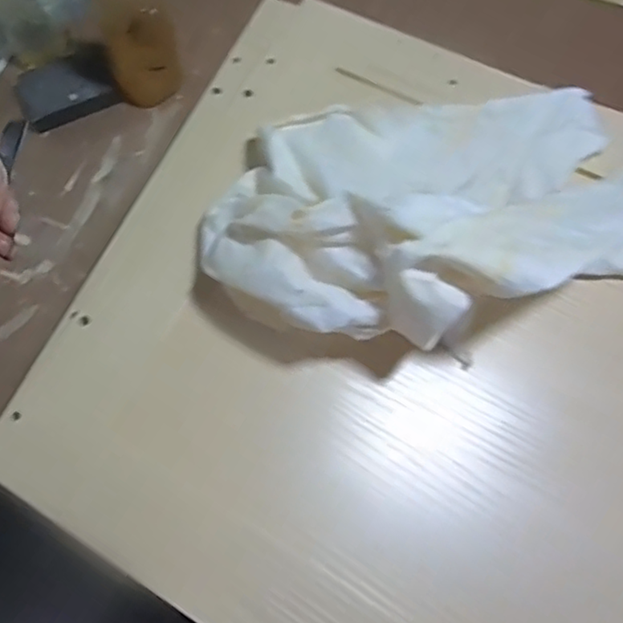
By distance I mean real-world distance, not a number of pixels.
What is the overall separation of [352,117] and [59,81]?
16.32 inches

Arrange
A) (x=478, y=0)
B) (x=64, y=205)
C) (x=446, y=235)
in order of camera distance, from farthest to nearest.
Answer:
(x=478, y=0) → (x=64, y=205) → (x=446, y=235)

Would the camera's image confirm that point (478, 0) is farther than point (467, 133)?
Yes

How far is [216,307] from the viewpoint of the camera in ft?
1.24

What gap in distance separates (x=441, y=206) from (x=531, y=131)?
14.3 cm

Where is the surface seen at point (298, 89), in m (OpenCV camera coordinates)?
(-0.011, -0.157, 0.425)

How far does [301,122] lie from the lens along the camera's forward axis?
380 millimetres

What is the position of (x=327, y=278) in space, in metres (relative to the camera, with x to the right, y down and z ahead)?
(0.007, -0.019, 0.324)

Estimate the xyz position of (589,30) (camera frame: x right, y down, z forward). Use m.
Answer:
(0.309, -0.324, 0.734)

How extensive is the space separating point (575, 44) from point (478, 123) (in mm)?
426

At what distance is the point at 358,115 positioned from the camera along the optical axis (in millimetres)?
396

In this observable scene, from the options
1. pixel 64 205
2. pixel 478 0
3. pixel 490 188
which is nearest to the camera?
pixel 490 188

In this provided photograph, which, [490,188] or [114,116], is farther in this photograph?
[114,116]

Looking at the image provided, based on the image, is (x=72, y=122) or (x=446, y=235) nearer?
(x=446, y=235)

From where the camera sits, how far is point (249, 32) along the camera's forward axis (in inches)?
17.61

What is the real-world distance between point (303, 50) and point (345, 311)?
0.22m

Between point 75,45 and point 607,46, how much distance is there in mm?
604

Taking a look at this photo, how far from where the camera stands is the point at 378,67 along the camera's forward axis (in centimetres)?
43.5

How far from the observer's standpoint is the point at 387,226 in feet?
0.99

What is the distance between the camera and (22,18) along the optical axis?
61.3 cm

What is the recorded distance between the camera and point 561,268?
0.30 metres

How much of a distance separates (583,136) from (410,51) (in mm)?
125

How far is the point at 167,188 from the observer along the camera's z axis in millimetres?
395
